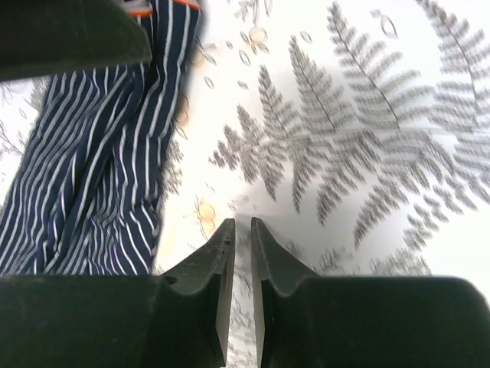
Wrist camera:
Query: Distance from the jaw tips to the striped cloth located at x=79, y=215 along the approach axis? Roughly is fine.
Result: About 2 centimeters.
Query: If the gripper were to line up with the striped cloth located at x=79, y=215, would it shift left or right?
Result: It's left for the striped cloth located at x=79, y=215.
